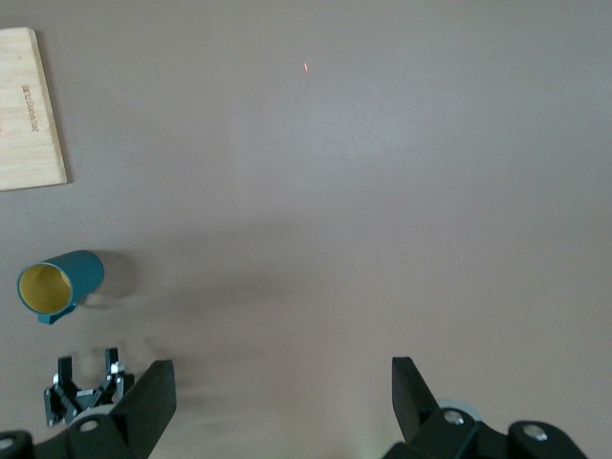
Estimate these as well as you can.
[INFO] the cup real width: 77 millimetres
